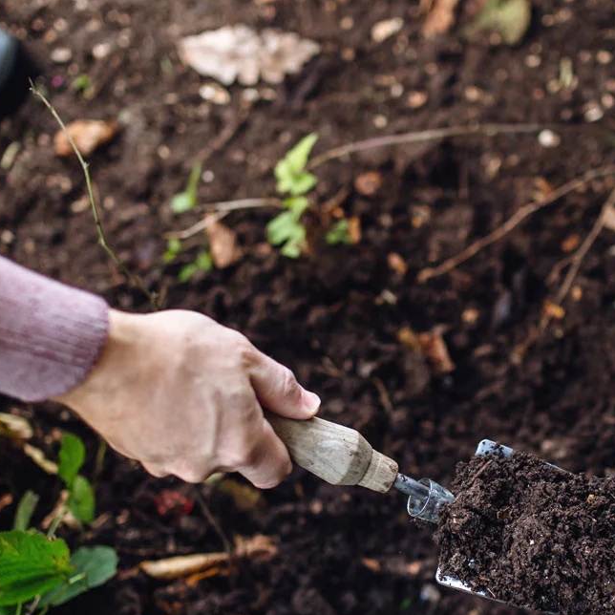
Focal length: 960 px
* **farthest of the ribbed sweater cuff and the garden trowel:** the garden trowel
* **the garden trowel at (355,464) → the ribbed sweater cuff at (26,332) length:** 0.197 m
